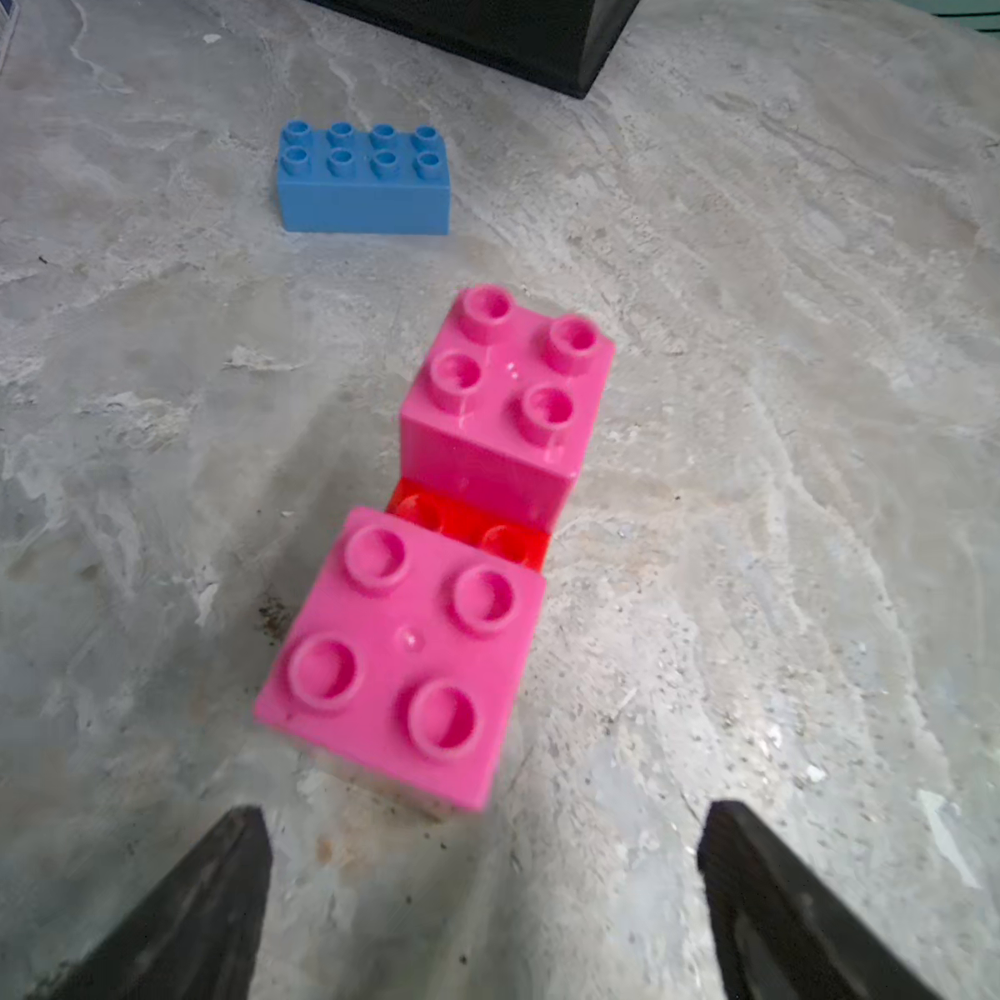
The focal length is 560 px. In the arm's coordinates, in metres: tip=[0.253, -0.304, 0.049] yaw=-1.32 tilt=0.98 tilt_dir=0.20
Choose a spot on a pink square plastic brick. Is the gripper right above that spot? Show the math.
Pink square plastic brick: pixel (396, 678)
Spot straight below the gripper: (470, 831)
Offset right in the picture ≈ -0.013 m
Offset up in the picture ≈ 0.016 m
Picture right, in the arm's axes = (cos(yaw), sin(yaw)) = (cos(-1.32), sin(-1.32)) = (0.248, -0.969)
Picture up, in the arm's axes = (-sin(yaw), cos(yaw)) = (0.969, 0.248)
Move = offset right * picture right + offset up * picture up = -0.013 * (0.248, -0.969) + 0.016 * (0.969, 0.248) = (0.012, 0.017) m
Target = tip + move = (0.253, -0.304) + (0.012, 0.017) = (0.265, -0.287) m
Distance to move = sqrt(0.012^2 + 0.017^2) = 0.021 m
Lined up (within 0.02 m)? 0.021 >= 0.02, so no
